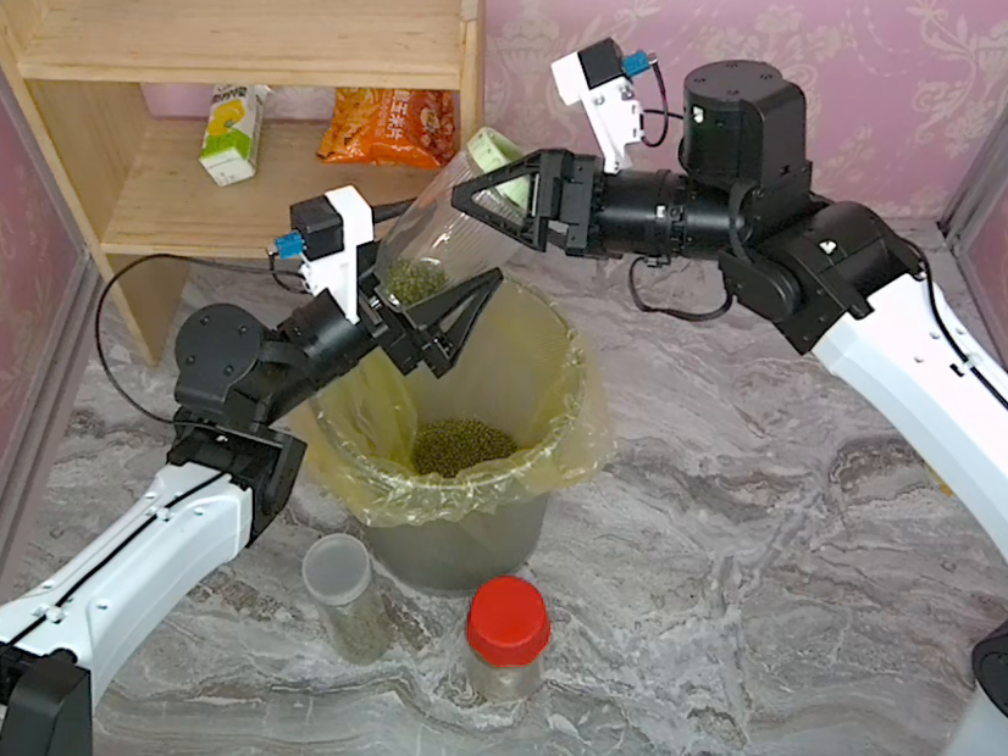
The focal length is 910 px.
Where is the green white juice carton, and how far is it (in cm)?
(234, 114), 97.1 cm
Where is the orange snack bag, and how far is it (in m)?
(363, 126), 0.972 m
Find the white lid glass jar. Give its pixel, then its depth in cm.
(337, 568), 74.2 cm
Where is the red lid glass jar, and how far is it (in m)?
(509, 621), 0.761 m
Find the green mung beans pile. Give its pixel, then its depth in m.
(441, 448), 0.972 m
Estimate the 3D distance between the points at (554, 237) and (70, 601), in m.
0.401
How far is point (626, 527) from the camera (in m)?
0.955
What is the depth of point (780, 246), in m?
0.520
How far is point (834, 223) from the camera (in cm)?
53.1
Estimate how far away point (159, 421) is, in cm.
63.8
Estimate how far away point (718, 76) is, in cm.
54.3
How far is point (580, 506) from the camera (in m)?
0.970
